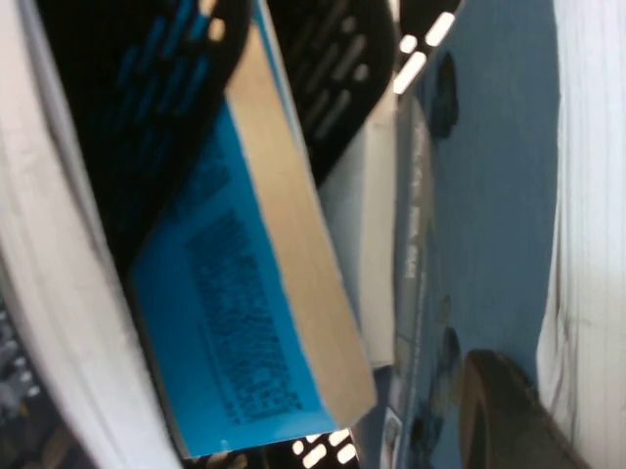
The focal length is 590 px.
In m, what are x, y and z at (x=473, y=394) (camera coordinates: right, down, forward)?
(0.028, 0.026, 0.102)

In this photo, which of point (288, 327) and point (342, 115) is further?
point (342, 115)

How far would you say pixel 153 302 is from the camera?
0.900 feet

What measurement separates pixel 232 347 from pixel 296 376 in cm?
3.9

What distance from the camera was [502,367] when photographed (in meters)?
0.101

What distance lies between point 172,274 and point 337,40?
14.0 cm

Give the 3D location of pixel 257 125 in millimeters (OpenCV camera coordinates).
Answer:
(-19, -43, 216)

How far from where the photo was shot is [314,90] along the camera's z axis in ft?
0.998

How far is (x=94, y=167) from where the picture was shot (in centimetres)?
29.2

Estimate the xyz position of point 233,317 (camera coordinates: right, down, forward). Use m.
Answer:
(-0.029, 0.028, 0.224)

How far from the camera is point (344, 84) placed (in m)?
0.290

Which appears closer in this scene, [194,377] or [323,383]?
[323,383]

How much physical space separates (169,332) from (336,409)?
0.339 ft

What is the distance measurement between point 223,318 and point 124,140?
3.84 inches

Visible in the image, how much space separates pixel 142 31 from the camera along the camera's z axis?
0.815 feet

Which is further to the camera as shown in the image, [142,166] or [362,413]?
[142,166]

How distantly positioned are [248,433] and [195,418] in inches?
1.62

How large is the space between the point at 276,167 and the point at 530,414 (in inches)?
5.75

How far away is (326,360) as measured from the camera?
198 millimetres

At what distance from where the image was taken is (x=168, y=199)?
24.1cm

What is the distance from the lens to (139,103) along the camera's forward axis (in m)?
0.255
